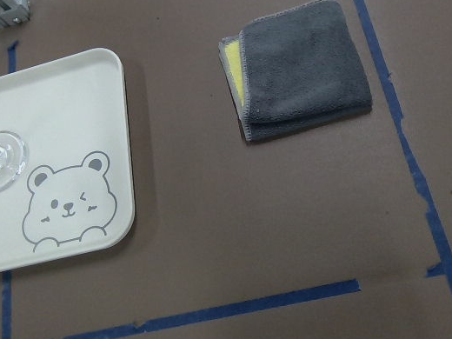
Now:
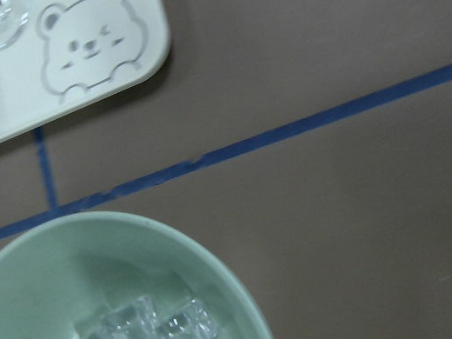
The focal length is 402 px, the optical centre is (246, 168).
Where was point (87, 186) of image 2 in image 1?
[40, 332]
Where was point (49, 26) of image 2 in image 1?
[37, 183]
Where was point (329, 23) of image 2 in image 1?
[262, 226]
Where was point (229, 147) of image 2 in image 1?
[169, 317]
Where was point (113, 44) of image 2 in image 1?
[87, 210]
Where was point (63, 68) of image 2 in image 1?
[41, 221]
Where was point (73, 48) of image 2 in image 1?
[53, 205]
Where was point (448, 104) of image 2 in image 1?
[347, 311]
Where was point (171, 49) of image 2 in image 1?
[134, 224]
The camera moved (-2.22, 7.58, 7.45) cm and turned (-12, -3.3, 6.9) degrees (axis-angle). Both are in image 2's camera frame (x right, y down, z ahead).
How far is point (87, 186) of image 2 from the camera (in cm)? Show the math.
Same point in image 1: (40, 332)
Lens distortion: small
Without the rotation = (40, 332) rotated by (12, 3.3, -6.9) degrees = (95, 257)
Disparity in y = 257 − 186 = 71 px
Pixels from centre = 257 − 168 = 89 px
Depth = (focal length × move down − pixels from centre × move ahead) ÷ disparity = (402 × 7.58 − 89 × 7.45) ÷ 71 = (3047.16 − 663.05) ÷ 71 = 2384.11 ÷ 71 = 33.6 cm
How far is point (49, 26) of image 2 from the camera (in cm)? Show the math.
Same point in image 1: (37, 183)
Lens distortion: small
Without the rotation = (37, 183) rotated by (12, 3.3, -6.9) degrees = (62, 122)
Disparity in y = 122 − 26 = 96 px
Pixels from centre = 122 − 168 = -46 px
Depth = (focal length × move down − pixels from centre × move ahead) ÷ disparity = (402 × 7.58 − (-46) × 7.45) ÷ 96 = (3047.16 − (-342.7)) ÷ 96 = 3389.86 ÷ 96 = 35.3 cm
